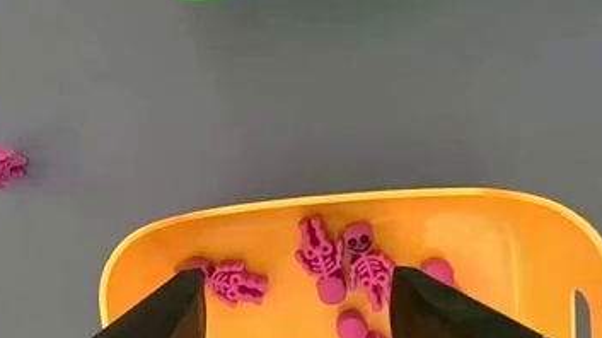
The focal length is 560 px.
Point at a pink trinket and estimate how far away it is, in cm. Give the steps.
Location: (321, 248)
Edge pixels: (315, 215), (323, 300)
Size in the image = sqrt((323 - 315)^2 + (300 - 215)^2) = 85 px
True size ≈ 3.4 cm
Distance from the camera = focal length * true size / size in the image = 560 * 3.4 / 85 = 22.4 cm
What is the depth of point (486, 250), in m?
0.20
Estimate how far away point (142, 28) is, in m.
0.22
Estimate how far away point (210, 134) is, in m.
0.22
